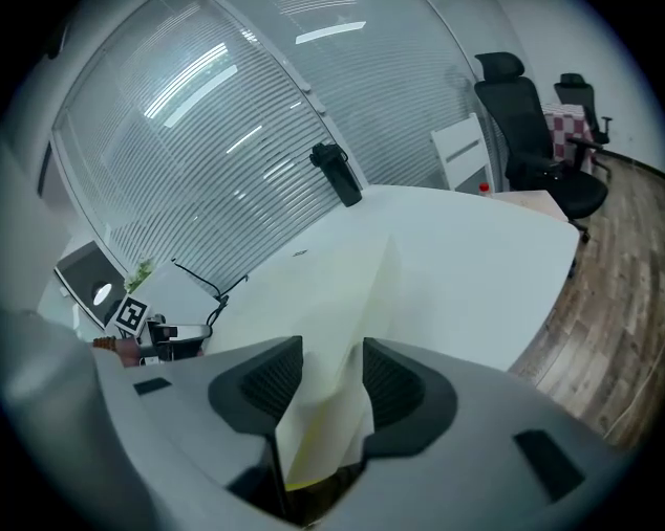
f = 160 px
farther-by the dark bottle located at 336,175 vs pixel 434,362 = 14.8 in.
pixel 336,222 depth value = 18.0 in.
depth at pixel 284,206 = 21.4 in.
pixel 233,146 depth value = 16.0 in.
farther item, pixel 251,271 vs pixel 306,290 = Pixel 251,271.
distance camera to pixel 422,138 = 20.9 in.
